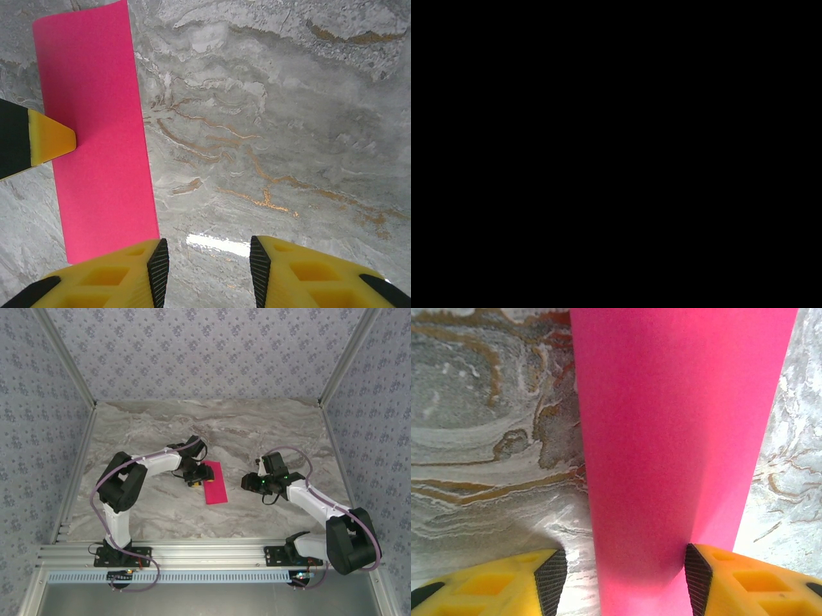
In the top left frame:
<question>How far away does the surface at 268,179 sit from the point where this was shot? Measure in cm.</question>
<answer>Its depth is about 13.6 centimetres.</answer>
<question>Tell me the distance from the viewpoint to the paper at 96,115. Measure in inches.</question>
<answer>7.7 inches.</answer>
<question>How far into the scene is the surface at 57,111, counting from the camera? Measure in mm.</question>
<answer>Approximately 220 millimetres.</answer>
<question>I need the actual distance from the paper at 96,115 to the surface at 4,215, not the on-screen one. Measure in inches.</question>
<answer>Straight line: 8.7 inches.</answer>
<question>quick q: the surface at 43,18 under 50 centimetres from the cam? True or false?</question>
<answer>True</answer>
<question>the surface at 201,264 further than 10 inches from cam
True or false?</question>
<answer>False</answer>
